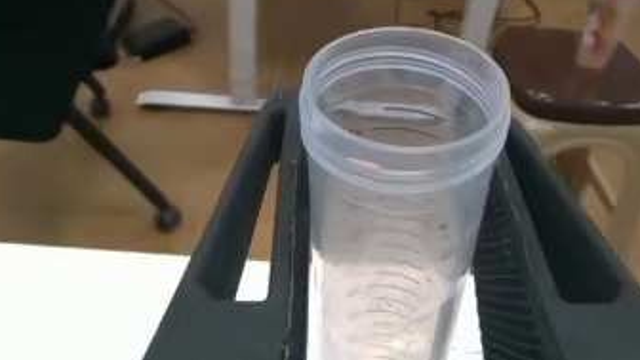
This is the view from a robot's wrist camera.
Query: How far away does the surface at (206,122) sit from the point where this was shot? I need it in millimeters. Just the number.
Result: 1684
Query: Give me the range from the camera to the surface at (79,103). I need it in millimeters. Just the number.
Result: 1709
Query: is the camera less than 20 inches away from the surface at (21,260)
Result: Yes
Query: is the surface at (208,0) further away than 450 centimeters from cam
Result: No
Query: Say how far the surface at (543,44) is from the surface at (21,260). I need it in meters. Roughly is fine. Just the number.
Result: 1.05
